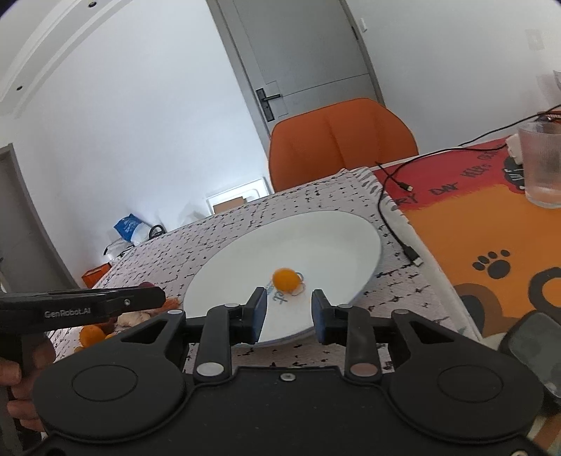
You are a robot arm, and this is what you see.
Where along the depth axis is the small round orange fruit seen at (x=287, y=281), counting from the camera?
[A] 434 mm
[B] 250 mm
B
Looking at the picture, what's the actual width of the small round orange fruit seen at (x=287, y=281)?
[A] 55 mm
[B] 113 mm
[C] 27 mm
C
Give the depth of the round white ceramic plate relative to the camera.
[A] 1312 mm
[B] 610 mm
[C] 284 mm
C
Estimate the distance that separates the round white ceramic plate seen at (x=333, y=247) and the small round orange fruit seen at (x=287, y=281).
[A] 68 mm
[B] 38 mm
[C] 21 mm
A
